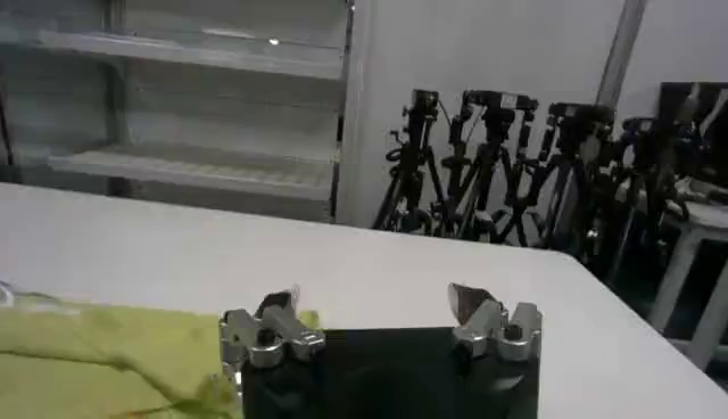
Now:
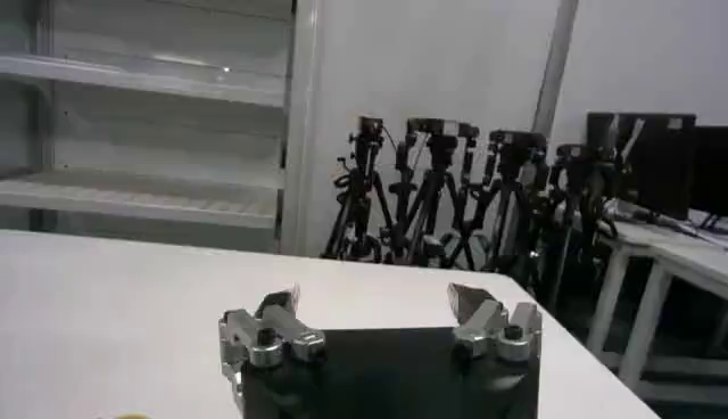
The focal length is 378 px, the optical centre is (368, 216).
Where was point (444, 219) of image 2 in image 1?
[497, 195]
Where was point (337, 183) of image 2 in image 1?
[389, 157]
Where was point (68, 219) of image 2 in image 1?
[141, 187]
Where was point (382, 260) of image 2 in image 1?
[432, 233]
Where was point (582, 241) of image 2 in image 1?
[646, 222]
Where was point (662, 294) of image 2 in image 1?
out of view
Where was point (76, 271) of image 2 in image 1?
[163, 233]
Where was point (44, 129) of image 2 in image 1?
[119, 104]
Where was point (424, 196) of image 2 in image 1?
[477, 171]
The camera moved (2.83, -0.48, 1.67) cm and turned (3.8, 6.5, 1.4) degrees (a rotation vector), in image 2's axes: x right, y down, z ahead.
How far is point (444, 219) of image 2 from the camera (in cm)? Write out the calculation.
In image 1: (497, 195)
Lens distortion: small
Corrected for the turn = (497, 195) rotated by (-3.8, -6.5, -1.4) degrees = (450, 218)
Disparity in x = 450 - 444 = 6 px, too small to triangulate
Depth by eye: about 147.4 cm
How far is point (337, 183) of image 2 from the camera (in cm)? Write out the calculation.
In image 1: (389, 157)
Lens distortion: small
Corrected for the turn = (389, 157) rotated by (-3.8, -6.5, -1.4) degrees = (345, 182)
Disparity in x = 345 - 337 = 8 px, too small to triangulate
Depth by eye: about 140.9 cm
